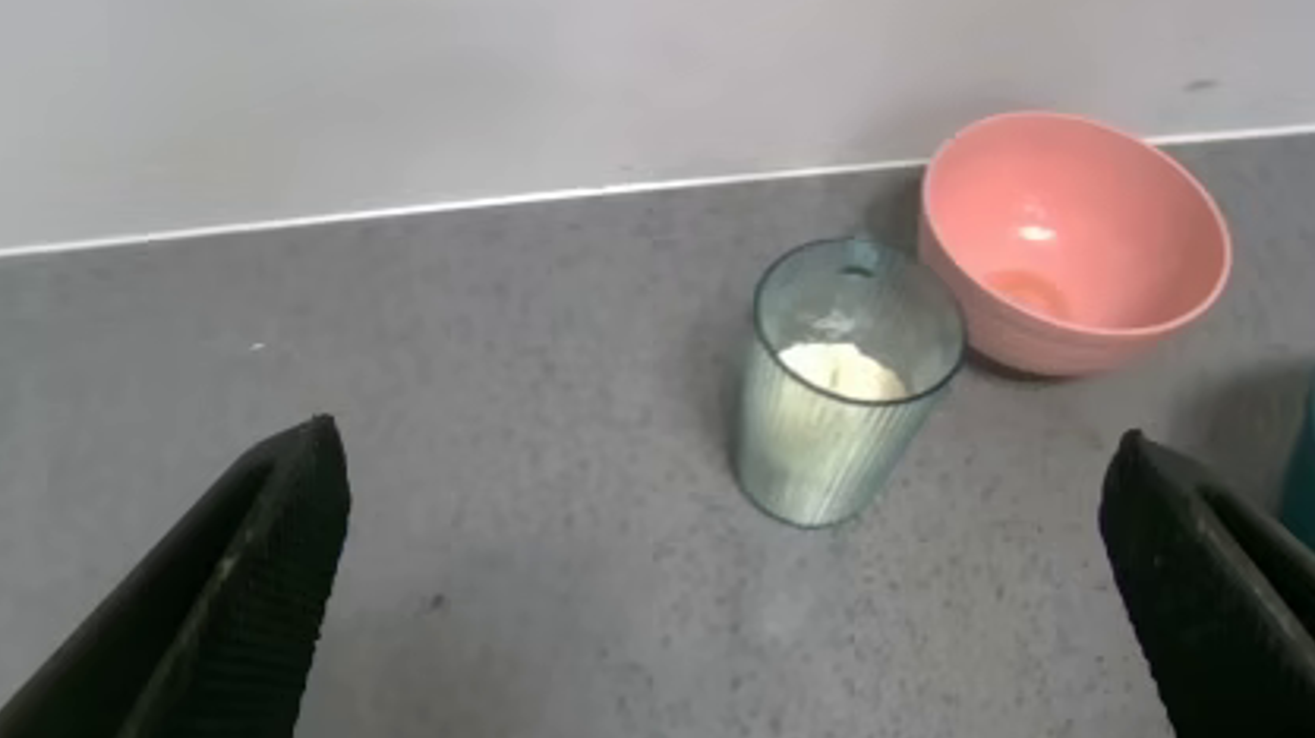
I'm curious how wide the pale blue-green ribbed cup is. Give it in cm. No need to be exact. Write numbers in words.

Eight centimetres.

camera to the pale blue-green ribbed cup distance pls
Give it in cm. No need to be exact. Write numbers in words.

Forty-three centimetres.

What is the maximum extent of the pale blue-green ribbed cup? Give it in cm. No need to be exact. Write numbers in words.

Twelve centimetres.

